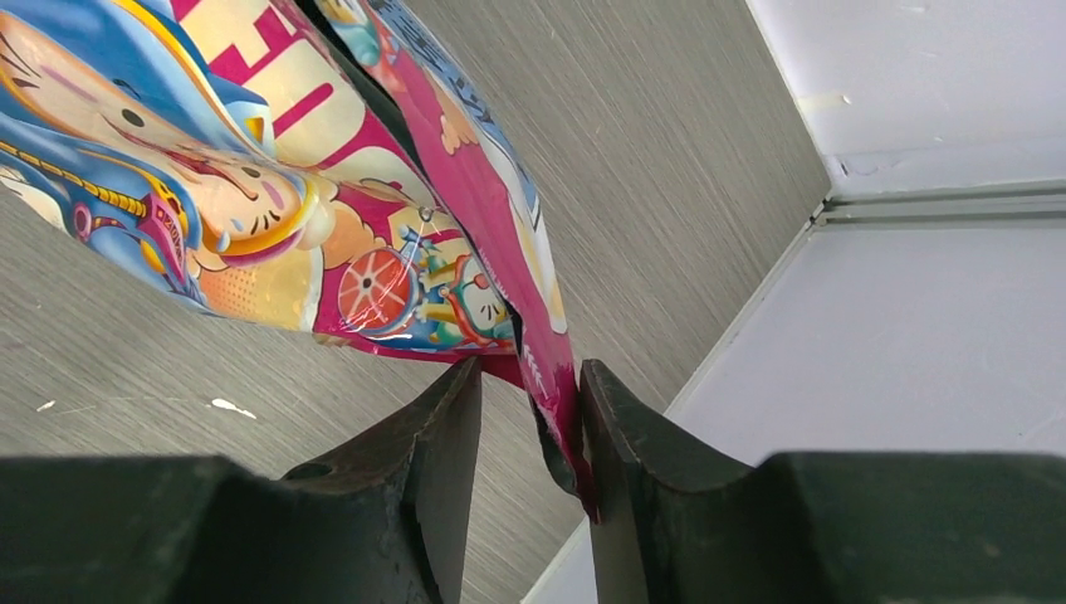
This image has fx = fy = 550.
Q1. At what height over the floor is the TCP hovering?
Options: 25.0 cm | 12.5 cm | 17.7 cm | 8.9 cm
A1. 25.0 cm

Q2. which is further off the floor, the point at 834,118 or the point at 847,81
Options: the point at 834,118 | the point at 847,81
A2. the point at 847,81

